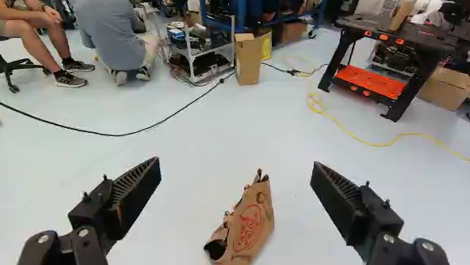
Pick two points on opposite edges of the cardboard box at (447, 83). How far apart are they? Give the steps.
True size ≈ 34.3 cm
Edges: (439, 105), (453, 70)
Apparent size = √((453 - 439)² + (105 - 70)²) = 38 px
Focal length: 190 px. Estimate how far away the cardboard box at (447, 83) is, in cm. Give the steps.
Depth = focal length × true size / apparent size = 190 × 34.3 / 38 = 171.5 cm
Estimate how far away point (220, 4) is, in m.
2.43
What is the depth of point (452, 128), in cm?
154.8
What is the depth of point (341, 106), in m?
1.72
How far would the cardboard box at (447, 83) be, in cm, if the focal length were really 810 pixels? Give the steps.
Depth = focal length × true size / apparent size = 810 × 34.3 / 38 = 731.1 cm
